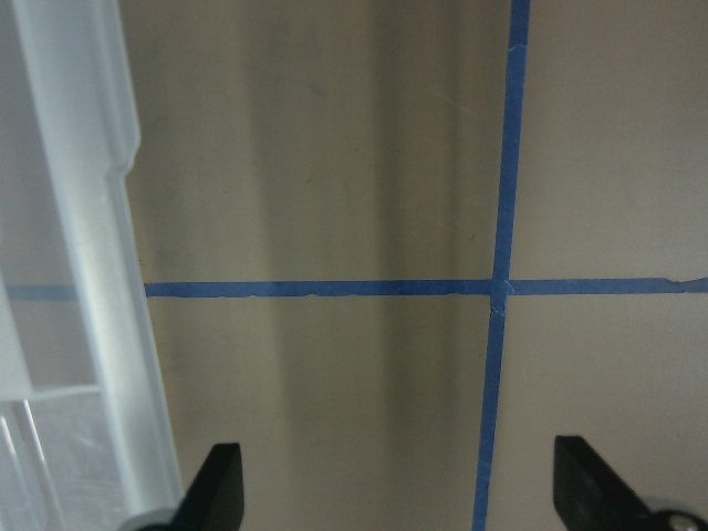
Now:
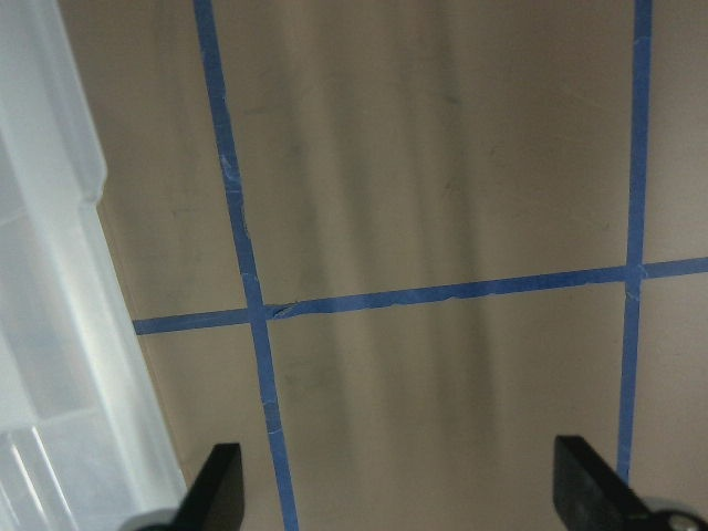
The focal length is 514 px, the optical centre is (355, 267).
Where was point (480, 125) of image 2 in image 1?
[344, 120]
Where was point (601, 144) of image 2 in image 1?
[469, 152]
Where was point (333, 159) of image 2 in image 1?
[190, 140]
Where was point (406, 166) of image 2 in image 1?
[266, 155]
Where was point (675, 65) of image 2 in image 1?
[550, 78]
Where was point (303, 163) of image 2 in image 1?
[159, 140]
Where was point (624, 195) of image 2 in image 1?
[492, 207]
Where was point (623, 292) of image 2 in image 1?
[488, 306]
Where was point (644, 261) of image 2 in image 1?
[511, 277]
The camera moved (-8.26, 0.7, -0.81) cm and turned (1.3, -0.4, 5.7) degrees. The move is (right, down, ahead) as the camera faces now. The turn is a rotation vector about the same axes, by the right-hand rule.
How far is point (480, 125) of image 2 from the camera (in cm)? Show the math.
In image 1: (344, 120)
Lens distortion: small
With the camera's turn undone = (344, 120) rotated by (-1.3, 0.4, -5.7) degrees = (334, 134)
Disparity in x = 334 - 480 = -146 px
Pixels from centre = 334 - 355 = -21 px
Depth = (focal length × move right - pixels from centre × move ahead) / disparity = (514 × (-8.26) - (-21) × (-0.81)) / (-146) = (-4245.64 - 17.01) / (-146) = -4262.65 / (-146) = 29.2 cm
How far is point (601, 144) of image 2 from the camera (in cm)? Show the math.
In image 1: (469, 152)
Lens distortion: small
With the camera's turn undone = (469, 152) rotated by (-1.3, 0.4, -5.7) degrees = (461, 153)
Disparity in x = 461 - 601 = -140 px
Pixels from centre = 461 - 355 = 106 px
Depth = (focal length × move right - pixels from centre × move ahead) / disparity = (514 × (-8.26) - 106 × (-0.81)) / (-140) = (-4245.64 - (-85.86)) / (-140) = -4159.78 / (-140) = 29.7 cm
